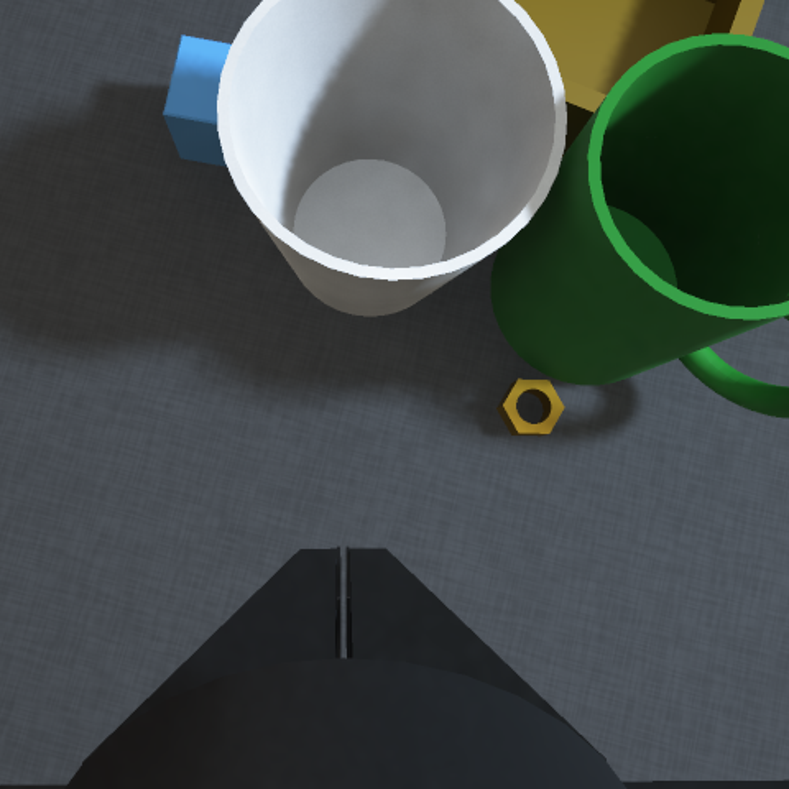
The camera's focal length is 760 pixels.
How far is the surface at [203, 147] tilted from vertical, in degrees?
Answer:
0
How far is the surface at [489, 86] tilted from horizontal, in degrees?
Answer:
82
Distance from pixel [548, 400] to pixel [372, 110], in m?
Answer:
0.118
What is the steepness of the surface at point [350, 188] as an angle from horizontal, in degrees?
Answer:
0
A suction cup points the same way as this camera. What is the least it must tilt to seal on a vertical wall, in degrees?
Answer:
80
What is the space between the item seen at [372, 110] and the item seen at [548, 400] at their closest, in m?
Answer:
0.044
